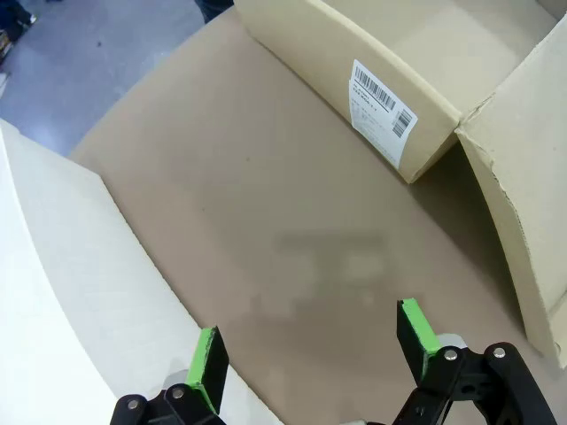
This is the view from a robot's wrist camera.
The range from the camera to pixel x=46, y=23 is 180.2 centimetres.
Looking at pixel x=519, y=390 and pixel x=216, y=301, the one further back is pixel x=216, y=301.
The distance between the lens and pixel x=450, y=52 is 25.0 centimetres.
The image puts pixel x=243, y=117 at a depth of 27.7 centimetres.
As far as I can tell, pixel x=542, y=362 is 20.2 centimetres from the camera.
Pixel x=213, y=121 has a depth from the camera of 28.2 centimetres.
